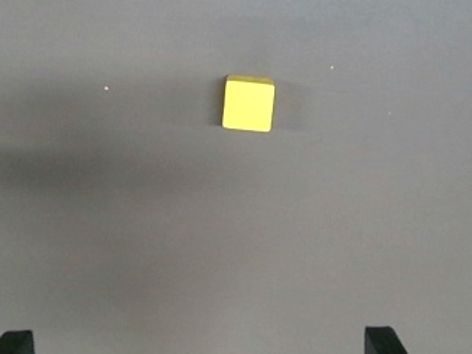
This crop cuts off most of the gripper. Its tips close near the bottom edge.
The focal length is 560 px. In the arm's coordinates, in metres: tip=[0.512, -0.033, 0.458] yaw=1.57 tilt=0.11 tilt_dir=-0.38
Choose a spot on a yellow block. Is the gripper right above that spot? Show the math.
Yellow block: at (248, 96)
Going straight down, the gripper lands at: (238, 107)
Gap right in the picture: about 0.010 m
Gap up in the picture: about 0.011 m
Picture right, in the arm's axes = (cos(yaw), sin(yaw)) = (cos(1.57), sin(1.57)) = (0.001, 1.000)
Picture up, in the arm's axes = (-sin(yaw), cos(yaw)) = (-1.000, 0.001)
Move = gap right * picture right + gap up * picture up = 0.010 * (0.001, 1.000) + 0.011 * (-1.000, 0.001) = (-0.011, 0.010) m
Target = tip + move = (0.512, -0.033) + (-0.011, 0.010) = (0.501, -0.023) m
Length of the move = sqrt((-0.011)^2 + 0.010^2) = 0.015 m
Lined up (within 0.02 m)? 0.015 < 0.02, so yes
